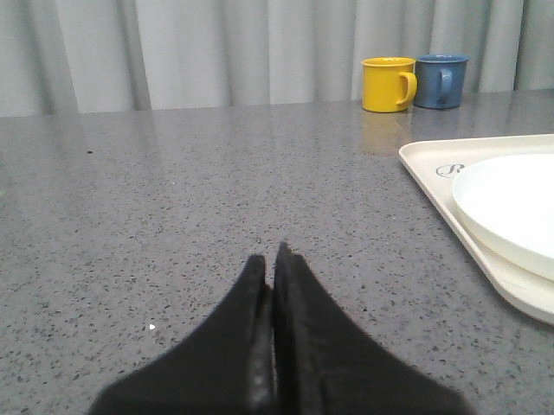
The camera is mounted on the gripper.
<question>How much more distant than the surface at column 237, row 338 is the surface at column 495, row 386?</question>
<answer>10.4 centimeters.</answer>
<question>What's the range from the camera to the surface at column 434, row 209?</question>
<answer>32.7 centimeters.</answer>
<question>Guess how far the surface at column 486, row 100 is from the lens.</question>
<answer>64.1 centimeters.</answer>
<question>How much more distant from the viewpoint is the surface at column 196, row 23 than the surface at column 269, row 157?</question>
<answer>18.3 centimeters.</answer>
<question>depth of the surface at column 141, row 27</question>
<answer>64.4 centimeters.</answer>
